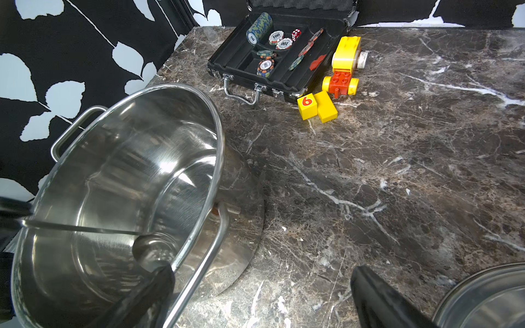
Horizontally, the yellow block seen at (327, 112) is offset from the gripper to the right.
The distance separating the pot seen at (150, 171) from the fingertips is 313 millimetres.
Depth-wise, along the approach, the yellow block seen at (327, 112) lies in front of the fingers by 281 millimetres.
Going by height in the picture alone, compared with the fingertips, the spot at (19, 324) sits lower.
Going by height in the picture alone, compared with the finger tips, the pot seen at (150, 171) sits higher.
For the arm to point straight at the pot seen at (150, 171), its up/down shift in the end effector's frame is 65 millimetres down.
